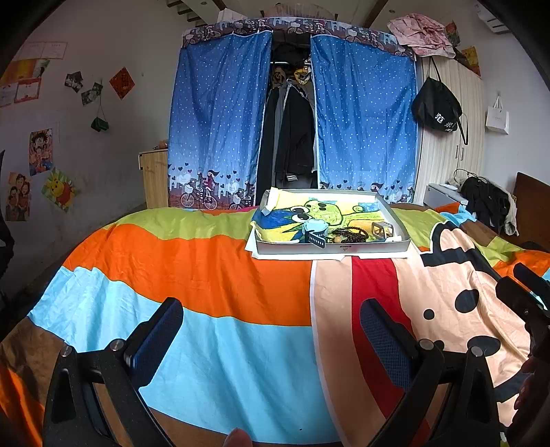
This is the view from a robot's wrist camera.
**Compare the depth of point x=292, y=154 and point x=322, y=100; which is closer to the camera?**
Point x=322, y=100.

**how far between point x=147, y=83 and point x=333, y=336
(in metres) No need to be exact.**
About 3.23 meters.

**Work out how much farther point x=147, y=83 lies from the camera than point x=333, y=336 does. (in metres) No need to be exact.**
About 1.53 meters.

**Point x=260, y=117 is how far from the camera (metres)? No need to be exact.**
About 1.09 meters.

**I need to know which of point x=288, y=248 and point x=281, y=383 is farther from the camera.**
Point x=288, y=248.

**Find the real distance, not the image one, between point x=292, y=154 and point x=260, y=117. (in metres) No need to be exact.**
About 0.30 meters.

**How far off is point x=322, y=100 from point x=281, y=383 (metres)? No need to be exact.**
About 1.28 meters.

